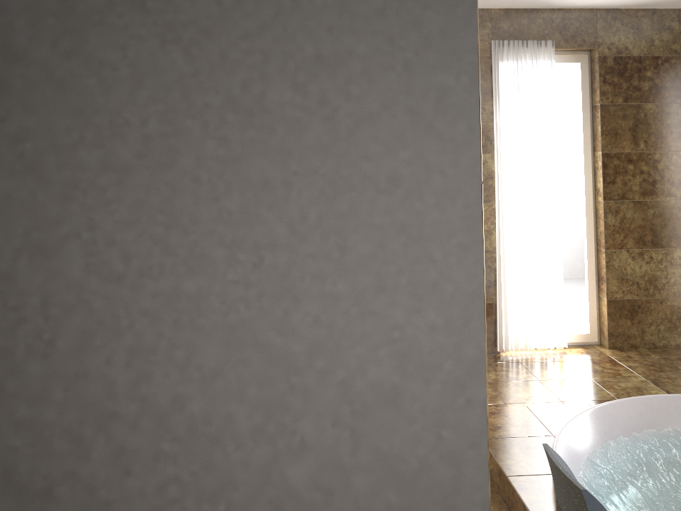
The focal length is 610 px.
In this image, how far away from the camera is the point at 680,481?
2.81 metres

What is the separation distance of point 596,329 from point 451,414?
4573mm

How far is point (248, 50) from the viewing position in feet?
1.83

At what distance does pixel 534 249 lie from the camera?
4547 millimetres

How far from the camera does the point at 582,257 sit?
24.0 feet

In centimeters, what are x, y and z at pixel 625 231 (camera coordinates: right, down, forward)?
(209, -18, 461)

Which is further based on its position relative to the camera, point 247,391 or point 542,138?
point 542,138

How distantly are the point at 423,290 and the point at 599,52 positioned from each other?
4461 millimetres

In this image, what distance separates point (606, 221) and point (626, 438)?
1853mm

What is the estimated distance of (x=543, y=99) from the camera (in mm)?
4378

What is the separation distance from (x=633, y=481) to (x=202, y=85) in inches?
111

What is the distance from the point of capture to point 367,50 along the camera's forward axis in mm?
565

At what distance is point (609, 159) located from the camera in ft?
14.8

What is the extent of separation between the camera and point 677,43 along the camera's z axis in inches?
173

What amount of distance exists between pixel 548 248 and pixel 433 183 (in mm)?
4197

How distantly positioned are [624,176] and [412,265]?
447cm

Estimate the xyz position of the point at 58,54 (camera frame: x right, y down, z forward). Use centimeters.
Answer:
(-26, -18, 54)

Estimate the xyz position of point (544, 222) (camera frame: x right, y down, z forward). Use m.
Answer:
(1.47, -0.24, 4.52)

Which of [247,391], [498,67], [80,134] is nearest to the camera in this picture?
[80,134]

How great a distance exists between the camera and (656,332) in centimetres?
474

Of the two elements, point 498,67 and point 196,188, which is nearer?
point 196,188

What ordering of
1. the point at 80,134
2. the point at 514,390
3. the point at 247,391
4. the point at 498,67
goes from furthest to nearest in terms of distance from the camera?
1. the point at 498,67
2. the point at 514,390
3. the point at 247,391
4. the point at 80,134

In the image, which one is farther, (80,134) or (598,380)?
(598,380)
